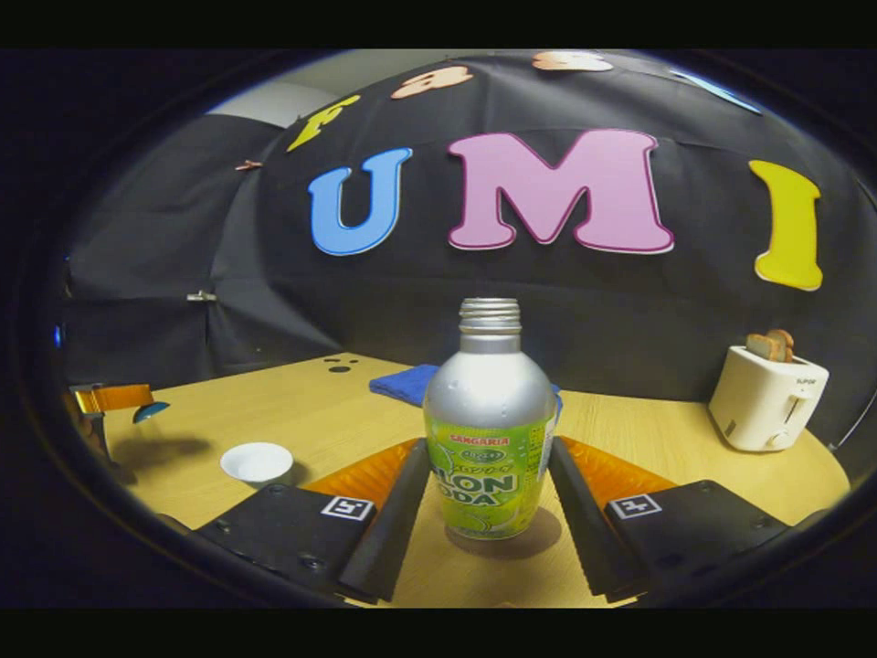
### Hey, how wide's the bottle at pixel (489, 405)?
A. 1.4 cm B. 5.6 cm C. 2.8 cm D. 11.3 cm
B

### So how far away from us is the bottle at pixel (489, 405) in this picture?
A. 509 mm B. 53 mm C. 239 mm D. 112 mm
D

